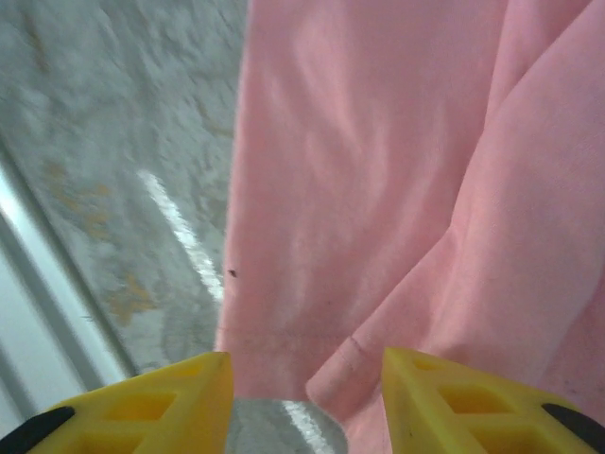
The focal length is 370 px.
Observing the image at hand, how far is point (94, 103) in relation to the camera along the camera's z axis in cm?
14.1

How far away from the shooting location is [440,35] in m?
0.129

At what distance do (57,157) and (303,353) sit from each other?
12.0 centimetres

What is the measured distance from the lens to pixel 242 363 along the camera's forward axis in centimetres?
13.1

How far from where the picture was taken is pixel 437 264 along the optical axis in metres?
0.120

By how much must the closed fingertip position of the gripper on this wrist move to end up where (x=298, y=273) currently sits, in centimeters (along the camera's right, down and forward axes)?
(-0.3, -1.9, 3.9)

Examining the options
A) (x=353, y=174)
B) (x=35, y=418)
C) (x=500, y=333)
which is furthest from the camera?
(x=353, y=174)

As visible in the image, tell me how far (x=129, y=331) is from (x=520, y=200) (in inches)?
5.43

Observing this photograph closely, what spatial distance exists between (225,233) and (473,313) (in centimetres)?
8.5

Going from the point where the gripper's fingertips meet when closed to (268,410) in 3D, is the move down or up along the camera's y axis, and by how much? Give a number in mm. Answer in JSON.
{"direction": "down", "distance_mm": 30}

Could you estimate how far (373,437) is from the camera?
0.116 metres

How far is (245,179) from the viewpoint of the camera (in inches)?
5.21

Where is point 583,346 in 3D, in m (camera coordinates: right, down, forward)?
(0.082, 0.035, 0.107)

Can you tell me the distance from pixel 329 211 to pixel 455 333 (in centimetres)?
5.5

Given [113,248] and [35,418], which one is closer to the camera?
[35,418]

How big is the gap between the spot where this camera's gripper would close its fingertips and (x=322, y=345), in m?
0.038

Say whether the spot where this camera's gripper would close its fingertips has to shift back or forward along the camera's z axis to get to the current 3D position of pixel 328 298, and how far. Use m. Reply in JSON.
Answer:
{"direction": "forward", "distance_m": 0.037}

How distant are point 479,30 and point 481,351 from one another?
0.350 feet

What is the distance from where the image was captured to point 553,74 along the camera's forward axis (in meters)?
0.106

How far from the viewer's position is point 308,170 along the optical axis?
0.131m

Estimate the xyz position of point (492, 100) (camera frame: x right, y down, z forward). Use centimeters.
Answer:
(6.3, -4.2, 12.1)

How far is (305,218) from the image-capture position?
131mm

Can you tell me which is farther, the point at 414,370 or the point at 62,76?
the point at 62,76

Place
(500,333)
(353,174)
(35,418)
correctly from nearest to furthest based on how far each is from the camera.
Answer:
(35,418), (500,333), (353,174)

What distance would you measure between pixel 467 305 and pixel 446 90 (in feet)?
0.244

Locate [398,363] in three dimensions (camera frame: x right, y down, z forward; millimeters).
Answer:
(21, 30, 82)

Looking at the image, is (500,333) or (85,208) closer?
(500,333)
